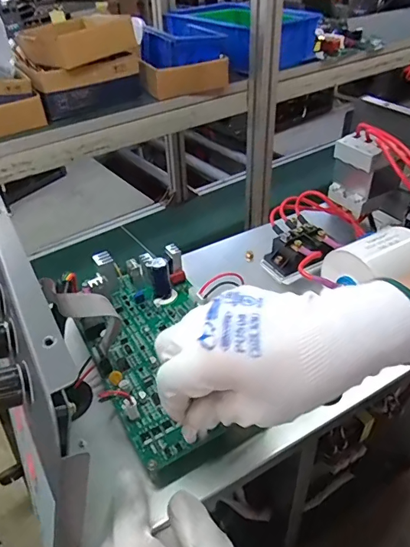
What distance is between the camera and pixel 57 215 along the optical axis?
1.332 meters

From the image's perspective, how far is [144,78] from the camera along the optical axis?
745 mm

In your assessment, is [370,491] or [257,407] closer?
[257,407]

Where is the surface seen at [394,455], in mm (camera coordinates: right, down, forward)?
(262, 251, 590)

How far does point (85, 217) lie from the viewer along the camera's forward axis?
1.355 metres

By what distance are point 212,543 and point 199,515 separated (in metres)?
0.017

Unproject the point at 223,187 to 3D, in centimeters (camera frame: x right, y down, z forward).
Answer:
(5.3, -25.5, 126.4)

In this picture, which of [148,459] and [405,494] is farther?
[405,494]

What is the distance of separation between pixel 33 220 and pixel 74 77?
2.414 ft

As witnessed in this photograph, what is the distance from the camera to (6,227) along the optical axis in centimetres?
30.5

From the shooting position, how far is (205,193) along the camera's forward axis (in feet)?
4.209

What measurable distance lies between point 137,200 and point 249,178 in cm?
47.1

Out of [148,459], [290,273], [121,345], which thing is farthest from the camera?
[290,273]

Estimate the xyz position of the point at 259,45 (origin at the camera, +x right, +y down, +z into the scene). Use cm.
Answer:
(9.7, -41.0, 76.8)

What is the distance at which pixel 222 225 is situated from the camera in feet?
3.703

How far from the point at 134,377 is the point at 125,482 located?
10.3 centimetres

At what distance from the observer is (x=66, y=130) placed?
2.197 ft

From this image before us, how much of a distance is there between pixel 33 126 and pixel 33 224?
2.323ft

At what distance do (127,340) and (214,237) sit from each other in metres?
0.745

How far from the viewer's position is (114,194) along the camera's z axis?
55.09 inches

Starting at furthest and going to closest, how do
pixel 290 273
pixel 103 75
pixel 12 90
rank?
pixel 103 75 > pixel 12 90 > pixel 290 273

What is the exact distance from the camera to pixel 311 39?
35.49 inches
